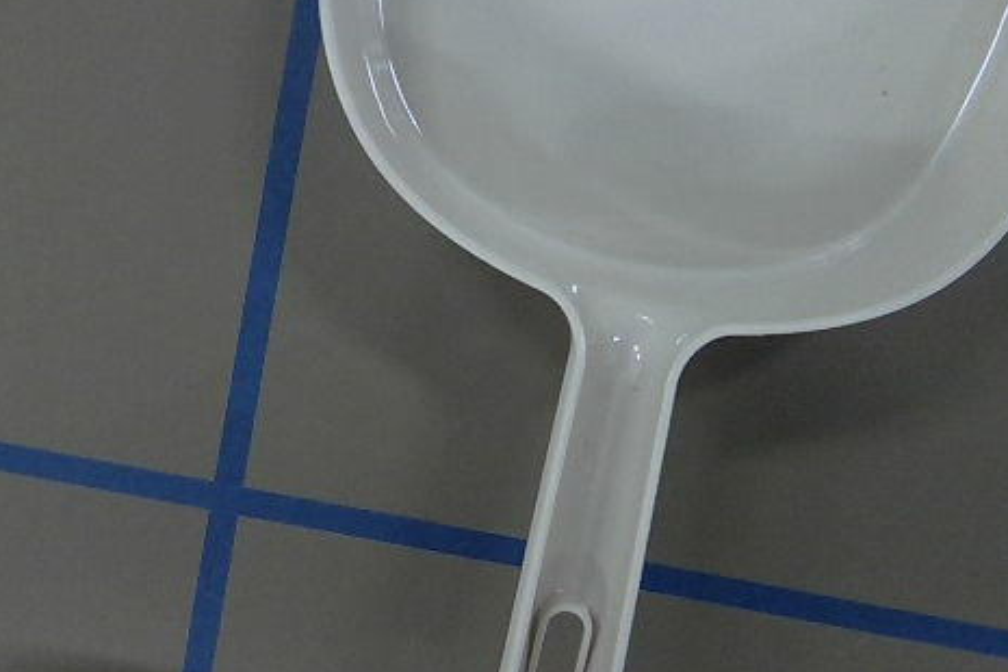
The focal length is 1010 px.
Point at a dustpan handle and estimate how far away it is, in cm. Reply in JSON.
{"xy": [586, 551], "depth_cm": 27.7}
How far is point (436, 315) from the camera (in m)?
0.338
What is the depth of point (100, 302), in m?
0.338
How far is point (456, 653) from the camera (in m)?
0.352
